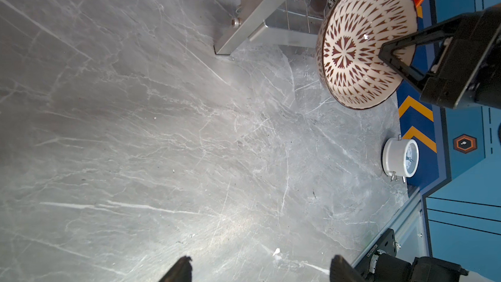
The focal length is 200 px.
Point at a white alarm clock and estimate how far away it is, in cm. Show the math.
Location: (400, 153)
Edge pixels: (398, 175), (402, 139)
Size in the image = √((402 - 398)² + (175 - 139)²) = 36 px
Physical size ≈ 7.7 cm
Distance from the camera = focal length × physical size / size in the image = 200 × 7.7 / 36 = 42.8 cm
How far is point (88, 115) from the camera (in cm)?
16.9
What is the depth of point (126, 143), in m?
0.184
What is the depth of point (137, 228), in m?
0.189
